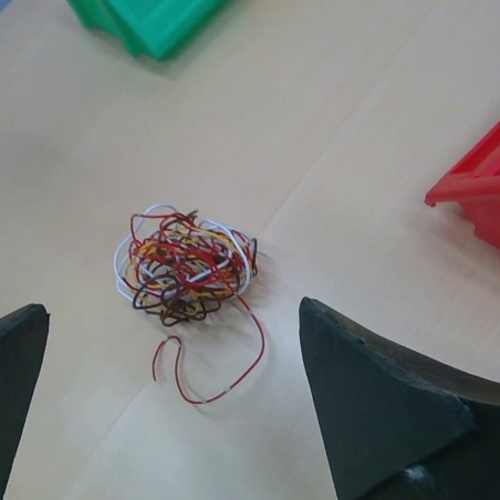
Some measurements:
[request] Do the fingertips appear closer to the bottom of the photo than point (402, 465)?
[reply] No.
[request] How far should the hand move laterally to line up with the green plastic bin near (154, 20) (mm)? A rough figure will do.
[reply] Looks like 20 mm left.
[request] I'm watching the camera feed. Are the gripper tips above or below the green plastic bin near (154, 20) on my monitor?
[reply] The gripper tips appear below the green plastic bin near (154, 20) in the picture.
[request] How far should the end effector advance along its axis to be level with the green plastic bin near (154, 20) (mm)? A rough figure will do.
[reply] 295 mm along the approach axis.
